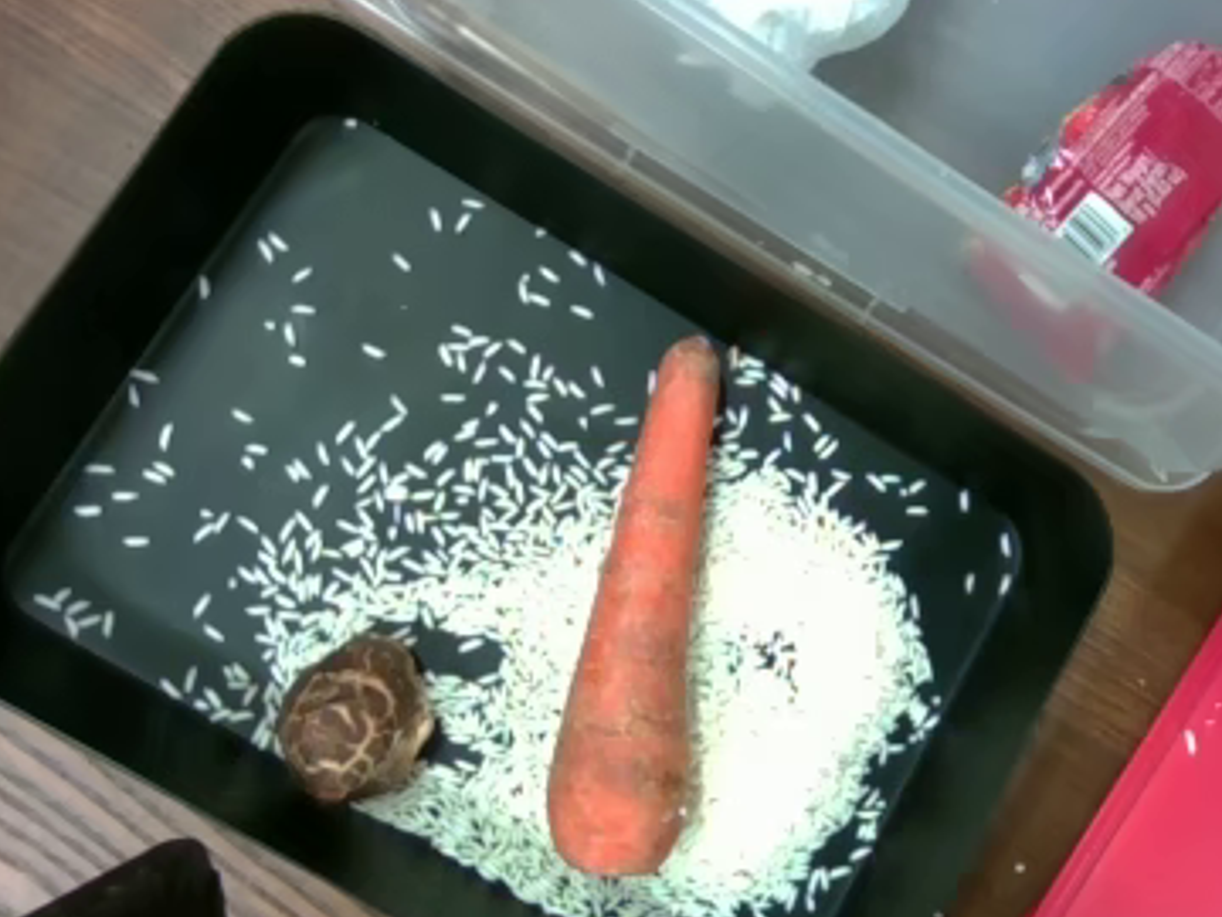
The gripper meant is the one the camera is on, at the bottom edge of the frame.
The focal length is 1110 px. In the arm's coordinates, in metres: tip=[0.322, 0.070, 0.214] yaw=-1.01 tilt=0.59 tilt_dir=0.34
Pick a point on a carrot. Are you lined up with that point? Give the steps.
Carrot: at (619, 779)
Spot straight below the gripper: (656, 723)
Offset right in the image ~ -0.009 m
Offset up in the image ~ -0.013 m
Image right, in the arm's axes = (cos(yaw), sin(yaw)) = (cos(-1.01), sin(-1.01)) = (0.532, -0.847)
Image up, in the arm's axes = (-sin(yaw), cos(yaw)) = (0.847, 0.532)
Move = offset right * image right + offset up * image up = -0.009 * (0.532, -0.847) + (-0.013) * (0.847, 0.532) = (-0.016, 0.001) m
Target = tip + move = (0.322, 0.070) + (-0.016, 0.001) = (0.306, 0.071) m
Distance to move = sqrt((-0.016)**2 + 0.001**2) = 0.016 m
Lined up (within 0.02 m)? 0.016 < 0.02, so yes
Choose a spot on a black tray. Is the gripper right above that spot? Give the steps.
Black tray: at (273, 154)
Spot straight below the gripper: (656, 723)
Offset right in the image ~ -0.111 m
Offset up in the image ~ 0.157 m
Image right, in the arm's axes = (cos(yaw), sin(yaw)) = (cos(-1.01), sin(-1.01)) = (0.532, -0.847)
Image up, in the arm's axes = (-sin(yaw), cos(yaw)) = (0.847, 0.532)
Move = offset right * image right + offset up * image up = -0.111 * (0.532, -0.847) + 0.157 * (0.847, 0.532) = (0.074, 0.178) m
Target = tip + move = (0.322, 0.070) + (0.074, 0.178) = (0.396, 0.248) m
Distance to move = sqrt(0.074**2 + 0.178**2) = 0.193 m
Lined up (within 0.02 m)? 0.193 >= 0.02, so no
